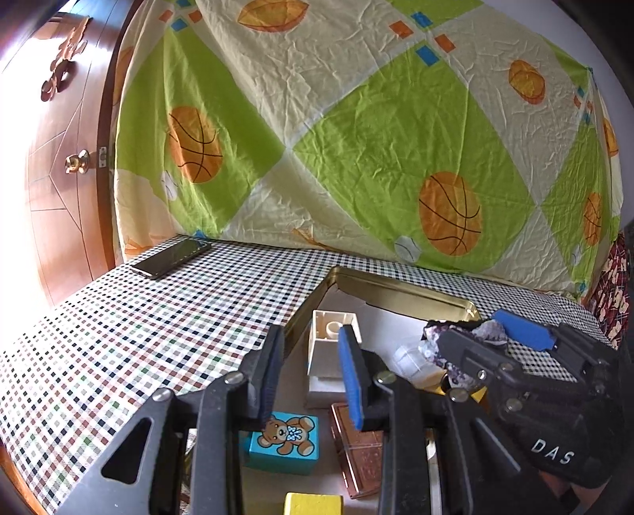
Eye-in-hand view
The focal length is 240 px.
front-most of the spot at pixel column 212, row 300, the spot at pixel column 506, row 266	The spot at pixel column 212, row 300.
sensor-to-spot at pixel column 378, row 197 distance	40.5 cm.
distance the spot at pixel column 348, row 148 to the spot at pixel column 448, row 264	30.4 cm.
